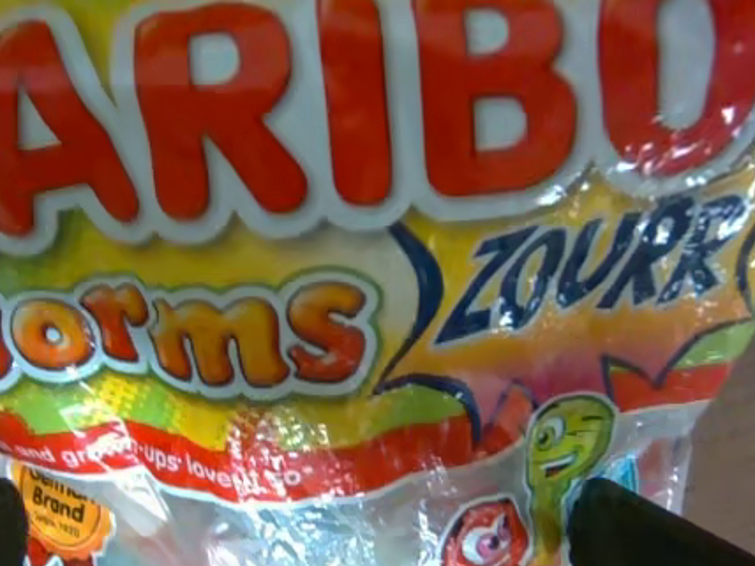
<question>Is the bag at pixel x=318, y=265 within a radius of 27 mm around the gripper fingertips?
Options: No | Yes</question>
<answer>No</answer>
